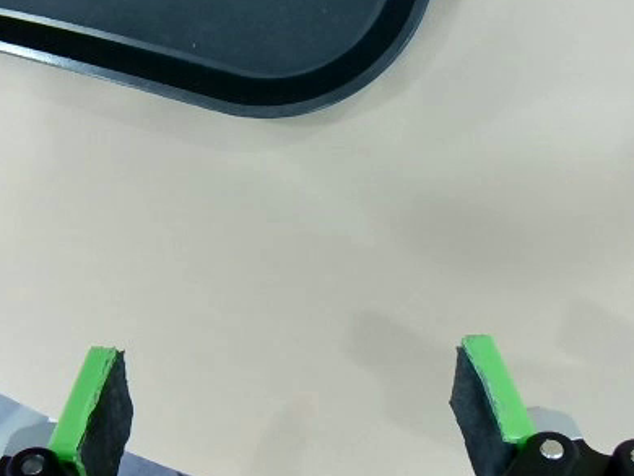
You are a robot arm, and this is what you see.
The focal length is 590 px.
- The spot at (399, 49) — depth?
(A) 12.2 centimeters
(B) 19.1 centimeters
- B
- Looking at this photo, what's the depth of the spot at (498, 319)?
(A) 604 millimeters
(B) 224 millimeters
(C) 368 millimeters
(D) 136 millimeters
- B
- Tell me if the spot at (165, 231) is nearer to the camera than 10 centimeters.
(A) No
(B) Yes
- A
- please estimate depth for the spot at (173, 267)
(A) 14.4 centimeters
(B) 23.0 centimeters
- B
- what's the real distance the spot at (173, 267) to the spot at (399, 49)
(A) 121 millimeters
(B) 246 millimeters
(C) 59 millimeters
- A
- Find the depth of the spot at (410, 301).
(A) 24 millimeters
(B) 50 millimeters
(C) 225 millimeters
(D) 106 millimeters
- C
